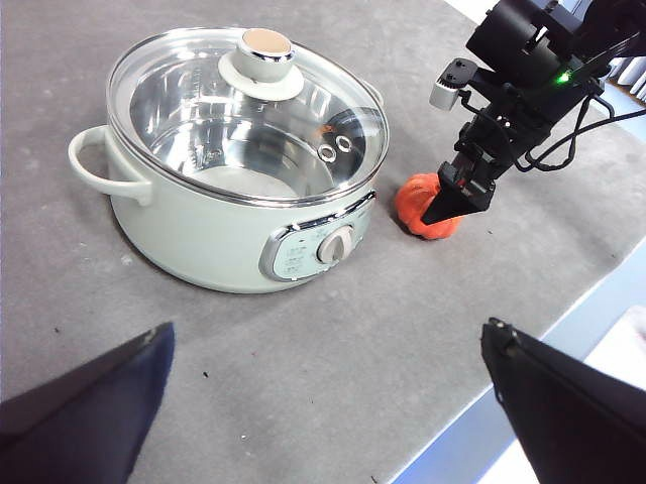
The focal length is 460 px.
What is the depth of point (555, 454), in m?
0.101
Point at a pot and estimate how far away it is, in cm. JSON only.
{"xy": [245, 143], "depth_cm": 51.0}
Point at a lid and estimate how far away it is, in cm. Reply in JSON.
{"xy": [281, 136], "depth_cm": 50.5}
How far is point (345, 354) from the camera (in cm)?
42.2
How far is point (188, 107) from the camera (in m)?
0.451
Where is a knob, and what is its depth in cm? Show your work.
Location: (335, 247)
Endpoints: (321, 261), (352, 230)
Size in the image = √((352 − 321)² + (261 − 230)²) = 44 px
Real size ≈ 3.8 cm
Depth = focal length × real size / size in the image = 460 × 3.8 / 44 = 39.7 cm
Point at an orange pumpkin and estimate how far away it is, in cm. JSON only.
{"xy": [420, 189], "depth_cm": 51.9}
